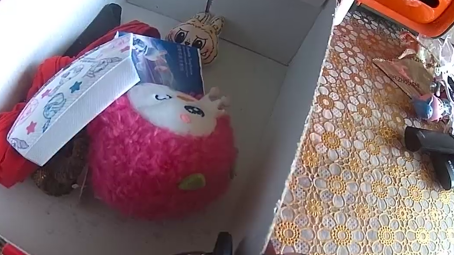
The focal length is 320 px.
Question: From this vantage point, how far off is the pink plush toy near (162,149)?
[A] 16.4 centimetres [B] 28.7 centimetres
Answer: A

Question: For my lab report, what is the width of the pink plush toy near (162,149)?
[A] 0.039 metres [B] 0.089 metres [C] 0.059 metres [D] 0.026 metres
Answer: B

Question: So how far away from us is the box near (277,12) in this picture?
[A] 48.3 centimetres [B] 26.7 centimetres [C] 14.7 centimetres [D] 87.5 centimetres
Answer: B

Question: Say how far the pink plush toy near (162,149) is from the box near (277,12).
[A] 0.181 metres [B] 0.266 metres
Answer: A

